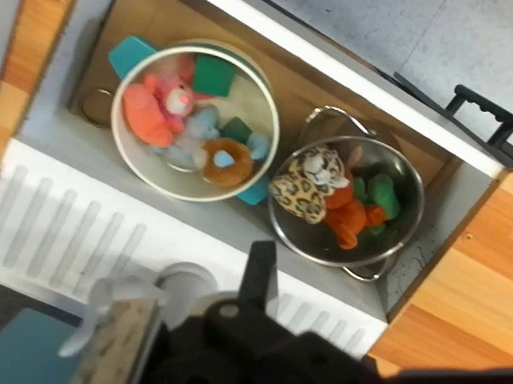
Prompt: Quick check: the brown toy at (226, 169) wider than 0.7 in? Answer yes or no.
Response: Yes

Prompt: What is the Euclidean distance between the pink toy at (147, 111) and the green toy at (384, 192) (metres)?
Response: 0.208 m

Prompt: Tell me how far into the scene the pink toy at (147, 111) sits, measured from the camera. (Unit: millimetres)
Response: 383 mm

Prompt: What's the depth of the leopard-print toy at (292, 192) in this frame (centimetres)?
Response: 40.8 cm

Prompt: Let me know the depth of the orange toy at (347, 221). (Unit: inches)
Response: 17.2 in

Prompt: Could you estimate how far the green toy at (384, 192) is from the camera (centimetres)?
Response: 45.7 cm

